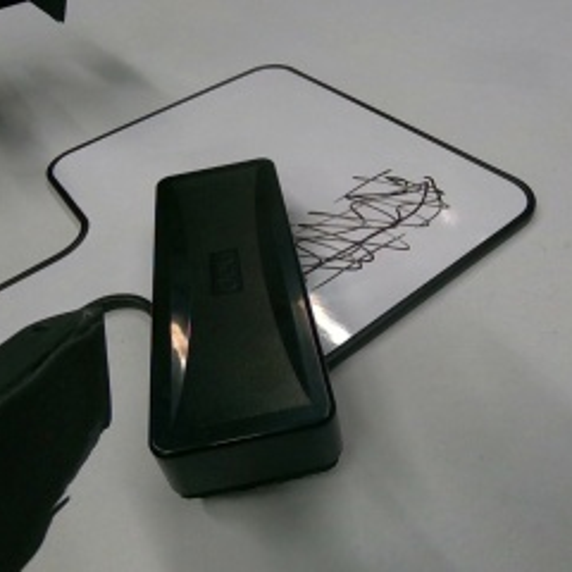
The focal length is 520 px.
- If an object sitting exactly at the photo's centre swapped places with the black scribble, which way would that object move, right or left?
= right
- To bring the camera into contact with one of the black eraser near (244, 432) or the black scribble, which needs more travel?
= the black scribble
- Cropping in from just one edge, from which edge, bottom or top, would the black scribble survive longer than the black eraser?
= bottom
- If a horizontal line sweeps down the photo from its top edge, which would it touch first, the black eraser or the black scribble?
= the black scribble
- To move the black scribble off the picture by the shortest route, should it be slid left or right?
= right
